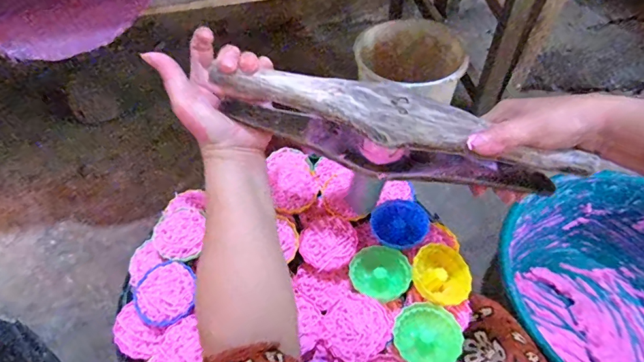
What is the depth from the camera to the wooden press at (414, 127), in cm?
36.9
